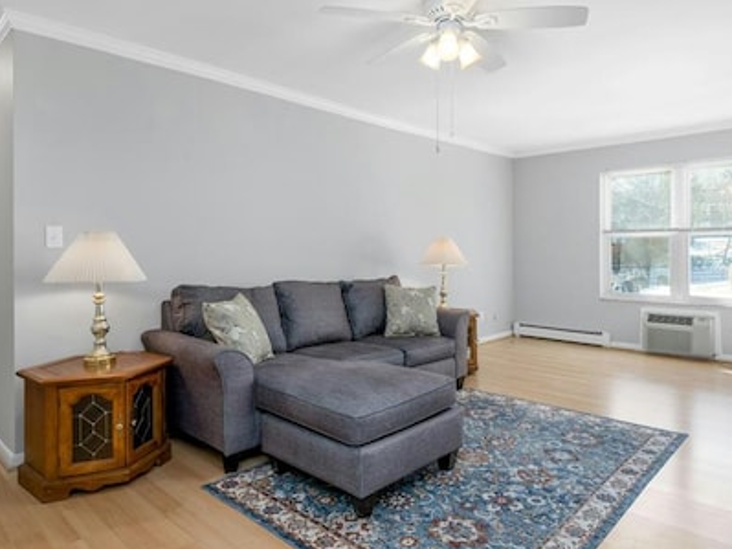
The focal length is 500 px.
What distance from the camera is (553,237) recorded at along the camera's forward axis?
630cm

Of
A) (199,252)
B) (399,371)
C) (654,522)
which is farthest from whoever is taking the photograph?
(199,252)

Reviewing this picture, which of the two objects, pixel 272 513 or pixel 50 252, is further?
pixel 50 252

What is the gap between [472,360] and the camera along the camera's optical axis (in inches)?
190

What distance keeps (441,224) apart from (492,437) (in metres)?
2.91

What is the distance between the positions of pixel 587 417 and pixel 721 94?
117 inches

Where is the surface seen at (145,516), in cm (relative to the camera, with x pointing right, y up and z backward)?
(-98, -108, -241)

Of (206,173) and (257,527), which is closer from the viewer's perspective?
(257,527)

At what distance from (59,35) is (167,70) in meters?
0.63

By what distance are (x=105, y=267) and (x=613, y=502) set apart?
275 centimetres

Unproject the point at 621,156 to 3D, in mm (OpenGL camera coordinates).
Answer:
(3031, 1399, -5644)

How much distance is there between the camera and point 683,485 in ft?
8.28

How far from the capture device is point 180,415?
3.11 metres

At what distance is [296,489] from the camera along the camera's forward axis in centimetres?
262

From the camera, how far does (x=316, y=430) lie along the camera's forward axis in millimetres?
2481

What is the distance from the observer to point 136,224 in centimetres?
331

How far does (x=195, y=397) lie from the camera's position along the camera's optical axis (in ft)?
9.67

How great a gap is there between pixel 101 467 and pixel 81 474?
0.28 feet

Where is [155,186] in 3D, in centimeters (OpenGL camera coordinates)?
(-137, 59, -337)

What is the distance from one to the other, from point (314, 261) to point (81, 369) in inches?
80.1

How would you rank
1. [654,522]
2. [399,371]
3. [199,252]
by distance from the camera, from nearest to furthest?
1. [654,522]
2. [399,371]
3. [199,252]

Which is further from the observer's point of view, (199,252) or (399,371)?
(199,252)

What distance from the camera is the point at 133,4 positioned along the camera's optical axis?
266 cm
